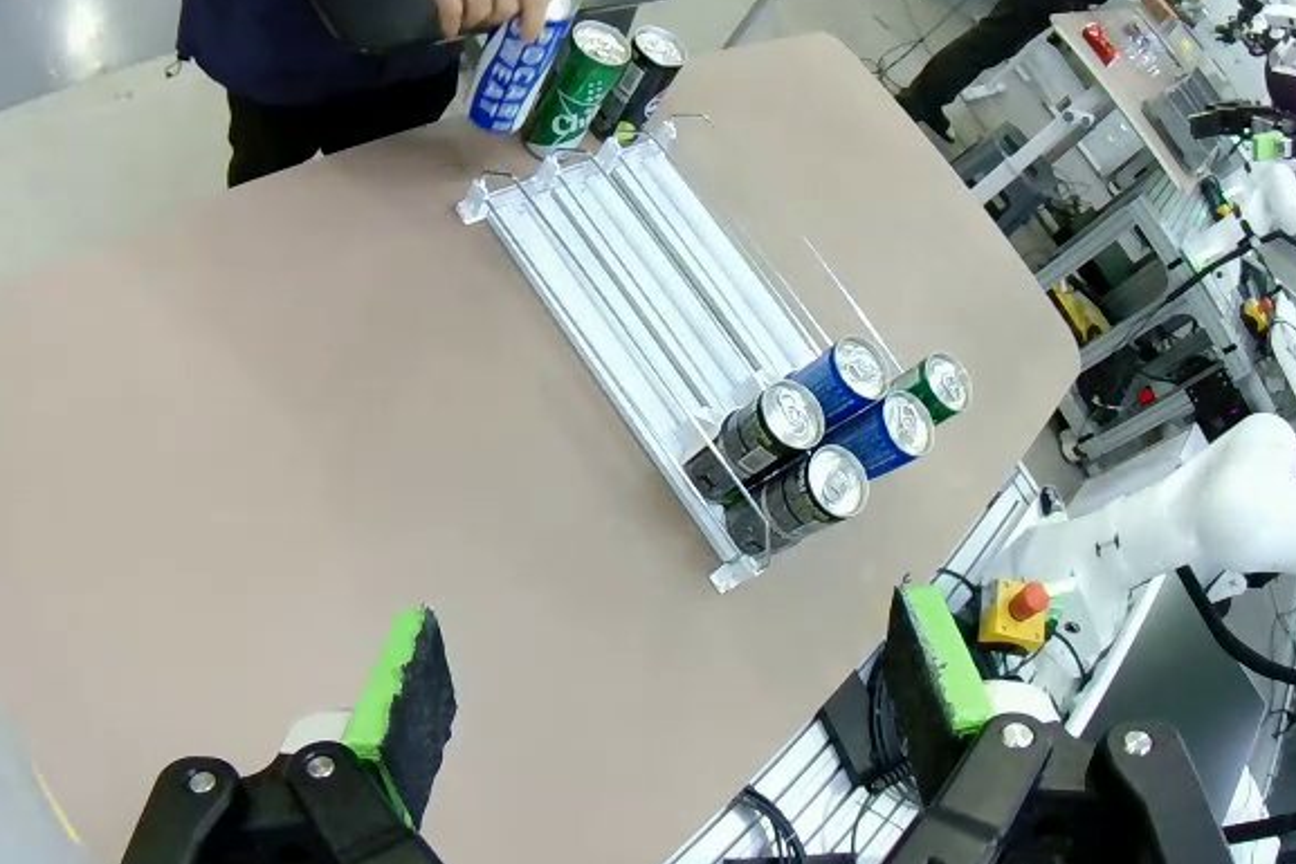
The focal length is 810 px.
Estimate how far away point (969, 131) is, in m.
2.79
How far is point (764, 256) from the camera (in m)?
0.79
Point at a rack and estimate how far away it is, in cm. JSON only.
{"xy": [663, 295], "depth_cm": 70.2}
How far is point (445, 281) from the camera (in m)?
0.63
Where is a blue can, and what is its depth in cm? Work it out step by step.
Location: (892, 434)
Edges: (866, 410), (902, 465)
Size in the image = √((902 − 866)² + (465 − 410)²) = 66 px
Actual size ≈ 4.8 cm
Distance = focal length × actual size ÷ size in the image = 810 × 4.8 ÷ 66 = 58.9 cm
